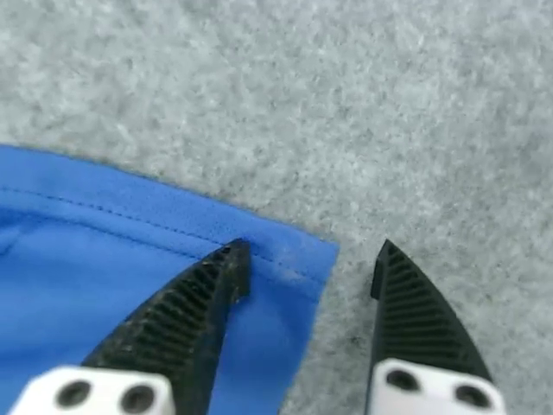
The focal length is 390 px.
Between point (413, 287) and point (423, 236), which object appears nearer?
point (413, 287)

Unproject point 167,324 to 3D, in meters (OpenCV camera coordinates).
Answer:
(-0.025, 0.029, 0.093)

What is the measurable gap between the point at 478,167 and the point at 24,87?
0.144 metres

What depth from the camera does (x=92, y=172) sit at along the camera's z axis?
0.113m

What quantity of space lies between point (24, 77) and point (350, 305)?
12.3cm

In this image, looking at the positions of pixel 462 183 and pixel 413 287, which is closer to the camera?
pixel 413 287

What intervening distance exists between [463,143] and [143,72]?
0.345 ft

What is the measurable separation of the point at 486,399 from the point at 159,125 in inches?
4.16

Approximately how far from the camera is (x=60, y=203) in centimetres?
11.2

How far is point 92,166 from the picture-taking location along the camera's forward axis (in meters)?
0.113

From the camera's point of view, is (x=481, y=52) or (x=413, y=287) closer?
(x=413, y=287)

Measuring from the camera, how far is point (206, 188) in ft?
0.408

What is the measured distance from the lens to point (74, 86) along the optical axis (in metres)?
0.115

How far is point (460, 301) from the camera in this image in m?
0.140

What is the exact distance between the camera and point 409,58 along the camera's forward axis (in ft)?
0.413

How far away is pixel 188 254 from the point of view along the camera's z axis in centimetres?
12.0

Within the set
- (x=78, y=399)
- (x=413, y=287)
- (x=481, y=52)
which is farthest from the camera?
(x=481, y=52)

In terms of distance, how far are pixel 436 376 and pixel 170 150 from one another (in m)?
0.092

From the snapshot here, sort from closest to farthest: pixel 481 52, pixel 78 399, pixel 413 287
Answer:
pixel 78 399 → pixel 413 287 → pixel 481 52

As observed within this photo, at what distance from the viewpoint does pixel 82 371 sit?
0.250ft

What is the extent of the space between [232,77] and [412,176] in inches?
2.65

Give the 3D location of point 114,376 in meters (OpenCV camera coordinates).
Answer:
(-0.030, 0.033, 0.075)

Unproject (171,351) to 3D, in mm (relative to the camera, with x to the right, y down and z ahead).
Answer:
(-22, 33, 87)
